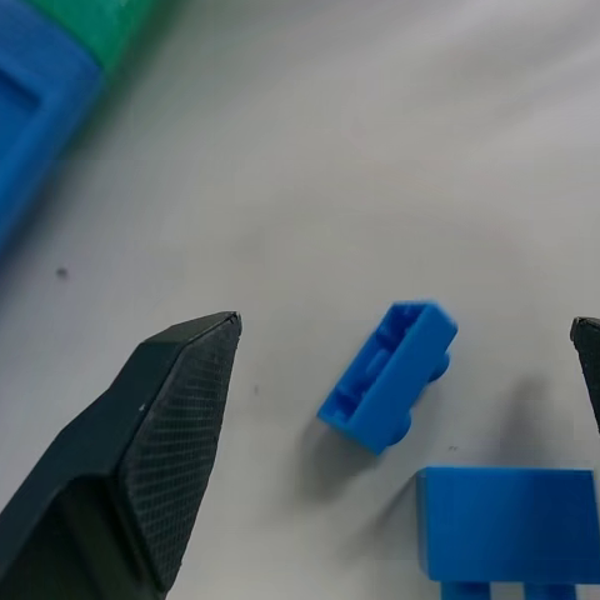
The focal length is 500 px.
> Could a parallel gripper set to 3 cm close around the block at 403,356? Reply YES or NO.
YES.
> How long do you think the block at 403,356 is in cm?
3.3 cm.
